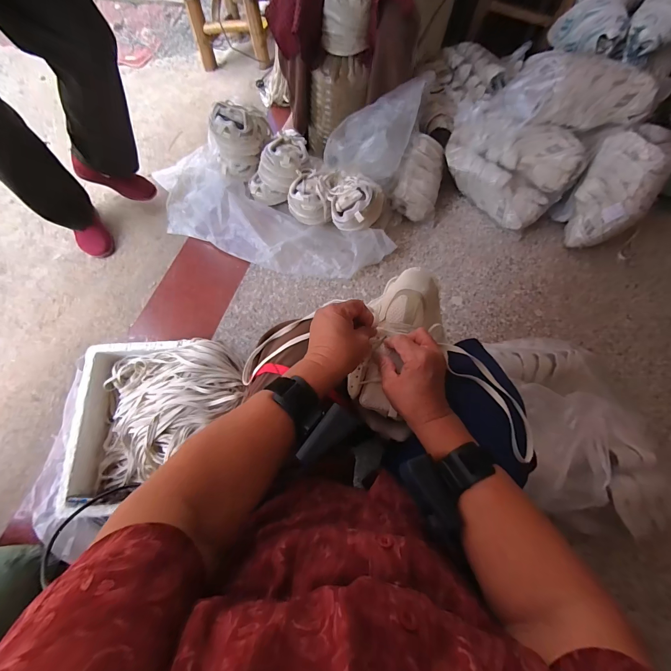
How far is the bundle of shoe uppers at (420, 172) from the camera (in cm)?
107.5
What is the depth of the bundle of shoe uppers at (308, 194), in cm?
100.9
